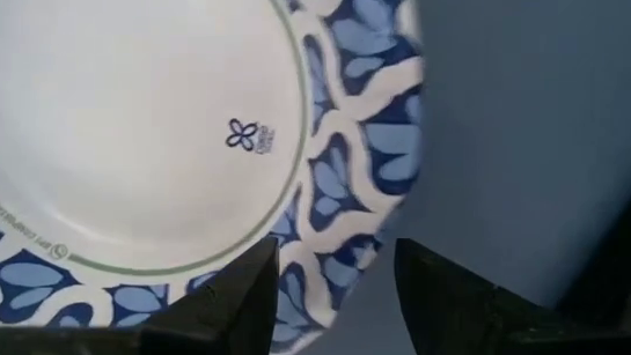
Operator: Depth estimate for the spot at (581, 140), please. Tell me briefly.
Robot: It's roughly 15.2 centimetres from the lens.
Operator: Where along the depth axis is the spot at (224, 178), counting from the camera? Tell me briefly.
Robot: I'd say 14.1 centimetres.
Operator: Compared with the spot at (464, 328), is the spot at (470, 256) closer to the camera? Reply YES or NO.
Robot: NO
Operator: Tell me if the spot at (102, 28) is beyond 8 centimetres from the camera. Reply YES or NO.
Robot: YES
Operator: distance from camera to the spot at (89, 58)? Tell me briefly.
Robot: 13.4 centimetres from the camera.
